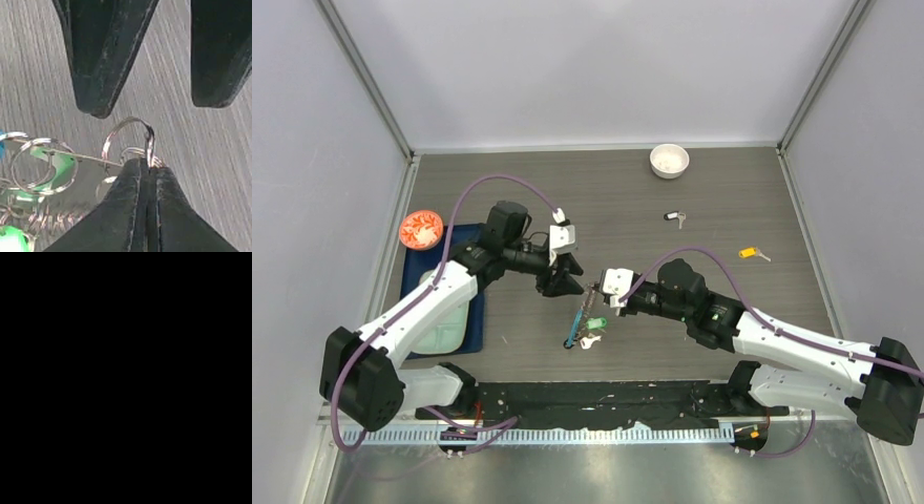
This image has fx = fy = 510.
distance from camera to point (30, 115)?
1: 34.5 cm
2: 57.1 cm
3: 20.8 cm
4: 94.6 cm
1: 34.5 cm
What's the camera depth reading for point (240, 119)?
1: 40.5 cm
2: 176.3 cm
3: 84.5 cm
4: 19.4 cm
1: 40.5 cm
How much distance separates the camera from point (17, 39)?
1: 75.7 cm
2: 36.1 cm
2: 36.1 cm
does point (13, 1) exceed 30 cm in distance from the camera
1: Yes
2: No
1: Yes
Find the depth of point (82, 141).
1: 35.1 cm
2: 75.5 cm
1: 35.1 cm
